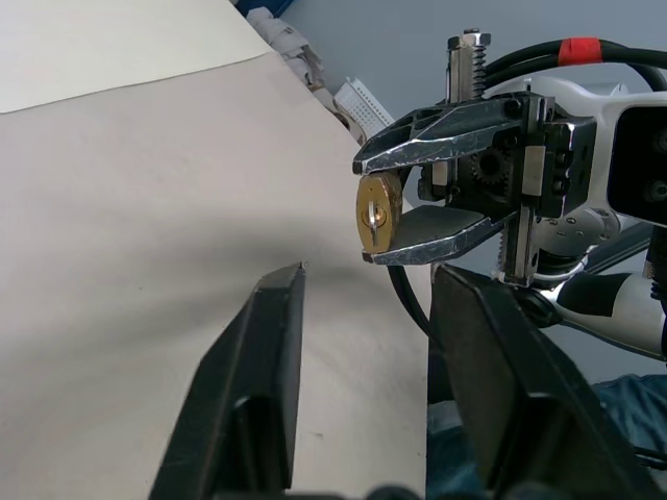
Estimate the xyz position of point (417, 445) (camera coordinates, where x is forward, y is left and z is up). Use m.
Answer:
(0.338, -0.069, -0.161)

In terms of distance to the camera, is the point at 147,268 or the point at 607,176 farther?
the point at 147,268

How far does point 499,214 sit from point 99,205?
21.7 cm

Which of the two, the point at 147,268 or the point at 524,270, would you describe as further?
the point at 147,268

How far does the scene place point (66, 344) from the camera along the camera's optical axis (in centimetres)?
18.5

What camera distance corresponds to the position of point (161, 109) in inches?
13.10

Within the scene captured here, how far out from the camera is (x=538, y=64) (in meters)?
0.170

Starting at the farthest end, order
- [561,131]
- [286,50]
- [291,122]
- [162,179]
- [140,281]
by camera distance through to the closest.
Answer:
1. [286,50]
2. [291,122]
3. [162,179]
4. [140,281]
5. [561,131]

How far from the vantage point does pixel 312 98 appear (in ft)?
2.044

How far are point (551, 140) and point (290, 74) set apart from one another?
53.0cm

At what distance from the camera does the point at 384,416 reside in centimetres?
32.8

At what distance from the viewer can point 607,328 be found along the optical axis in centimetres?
33.2

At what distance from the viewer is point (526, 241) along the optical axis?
0.546 ft

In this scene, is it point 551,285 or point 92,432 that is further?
point 551,285

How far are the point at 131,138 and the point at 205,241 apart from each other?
9.0 cm

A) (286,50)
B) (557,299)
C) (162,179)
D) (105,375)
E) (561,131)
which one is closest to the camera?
(561,131)

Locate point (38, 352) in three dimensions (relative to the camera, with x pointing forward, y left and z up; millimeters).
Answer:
(175, 127, -44)

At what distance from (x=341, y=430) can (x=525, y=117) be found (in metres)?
0.229

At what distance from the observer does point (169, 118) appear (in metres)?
0.334

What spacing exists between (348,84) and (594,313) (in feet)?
3.094

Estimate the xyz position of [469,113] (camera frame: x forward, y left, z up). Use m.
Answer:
(0.139, -0.046, 0.047)

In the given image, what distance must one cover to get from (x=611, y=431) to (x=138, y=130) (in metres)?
0.321

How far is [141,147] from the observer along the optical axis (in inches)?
11.47
